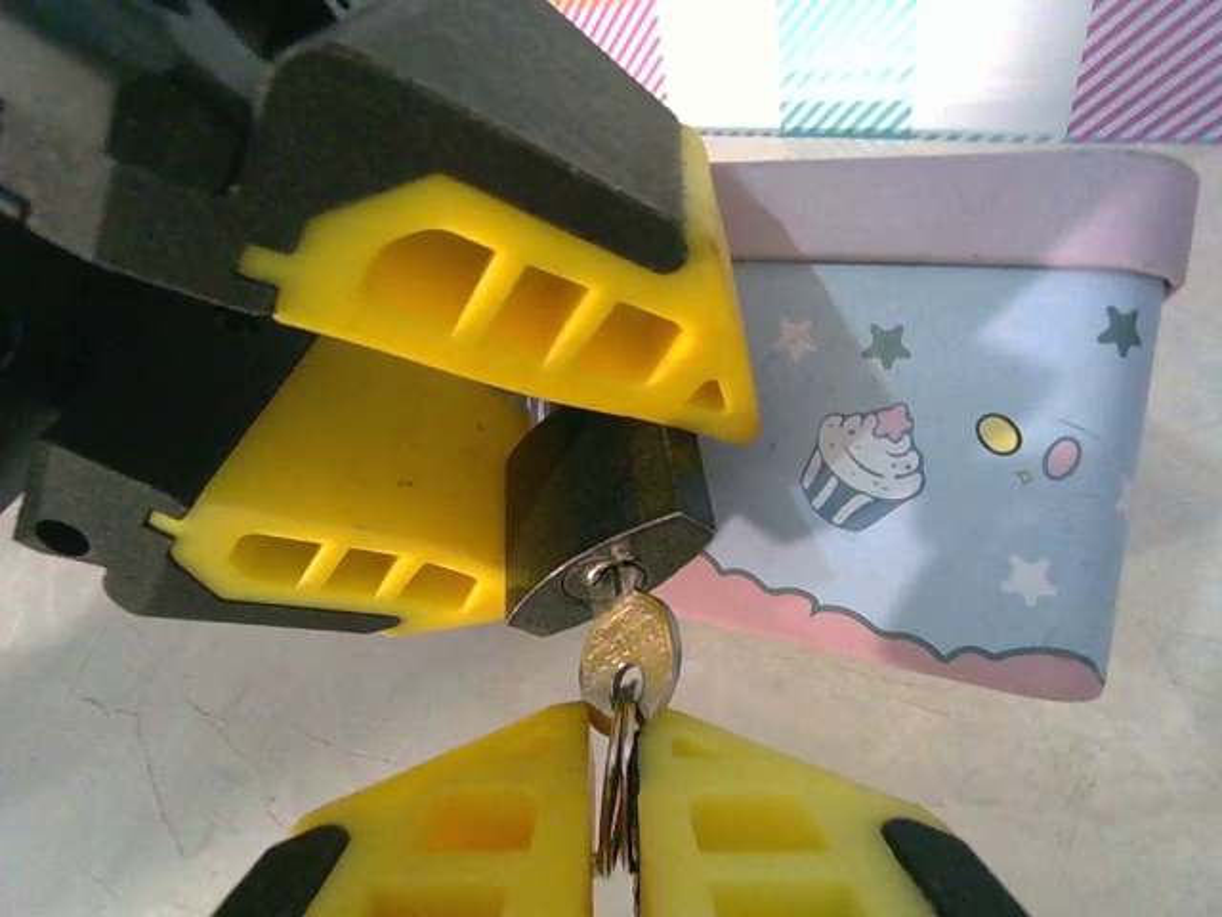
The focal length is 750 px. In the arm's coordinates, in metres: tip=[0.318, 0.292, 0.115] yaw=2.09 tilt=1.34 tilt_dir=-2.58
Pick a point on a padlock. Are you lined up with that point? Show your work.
Padlock: at (602, 501)
Spot straight below the gripper: (614, 744)
Offset right in the picture ≈ 0.003 m
Offset up in the picture ≈ 0.020 m
Picture right, in the arm's axes = (cos(yaw), sin(yaw)) = (cos(2.09), sin(2.09)) = (-0.496, 0.868)
Picture up, in the arm's axes = (-sin(yaw), cos(yaw)) = (-0.868, -0.496)
Move = offset right × picture right + offset up × picture up = 0.003 × (-0.496, 0.868) + 0.020 × (-0.868, -0.496) = (-0.019, -0.007) m
Target = tip + move = (0.318, 0.292) + (-0.019, -0.007) = (0.299, 0.285) m
Length of the move = √((-0.019)² + (-0.007)²) = 0.02025 m
Lined up (within 0.02 m)? 0.02025 ≥ 0.02, so no
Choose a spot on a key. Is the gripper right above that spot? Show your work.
Key: at (627, 660)
Spot straight below the gripper: (614, 744)
Offset right in the picture ≈ 0.003 m
Offset up in the picture ≈ 0.004 m
Picture right, in the arm's axes = (cos(yaw), sin(yaw)) = (cos(2.09), sin(2.09)) = (-0.496, 0.868)
Picture up, in the arm's axes = (-sin(yaw), cos(yaw)) = (-0.868, -0.496)
Move = offset right × picture right + offset up × picture up = 0.003 × (-0.496, 0.868) + 0.004 × (-0.868, -0.496) = (-0.005, 0.001) m
Target = tip + move = (0.318, 0.292) + (-0.005, 0.001) = (0.313, 0.293) m
Length of the move = √((-0.005)² + 0.001²) = 0.005 m
Lined up (within 0.02 m)? 0.005 < 0.02, so yes
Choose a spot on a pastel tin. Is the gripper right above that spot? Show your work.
Pastel tin: at (955, 440)
Spot straight below the gripper: (614, 744)
Offset right in the picture ≈ 0.051 m
Offset up in the picture ≈ 0.032 m
Picture right, in the arm's axes = (cos(yaw), sin(yaw)) = (cos(2.09), sin(2.09)) = (-0.496, 0.868)
Picture up, in the arm's axes = (-sin(yaw), cos(yaw)) = (-0.868, -0.496)
Move = offset right × picture right + offset up × picture up = 0.051 × (-0.496, 0.868) + 0.032 × (-0.868, -0.496) = (-0.053, 0.028) m
Target = tip + move = (0.318, 0.292) + (-0.053, 0.028) = (0.265, 0.320) m
Length of the move = √((-0.053)² + 0.028²) = 0.060 m
Lined up (within 0.02 m)? 0.060 ≥ 0.02, so no
